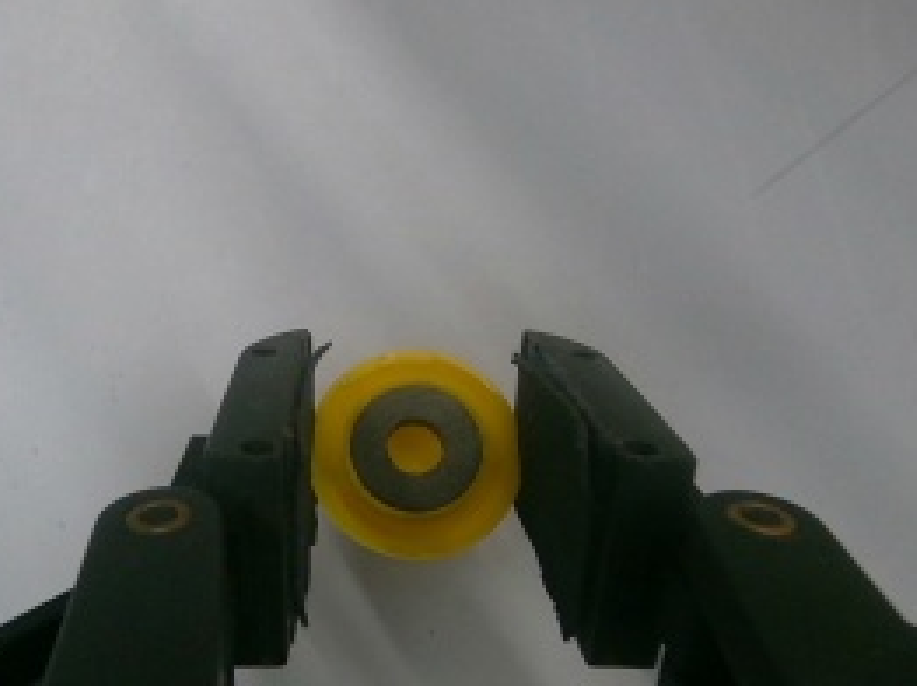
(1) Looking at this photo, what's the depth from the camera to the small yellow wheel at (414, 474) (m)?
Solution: about 0.088 metres
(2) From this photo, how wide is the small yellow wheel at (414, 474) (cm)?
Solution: about 2.3 centimetres
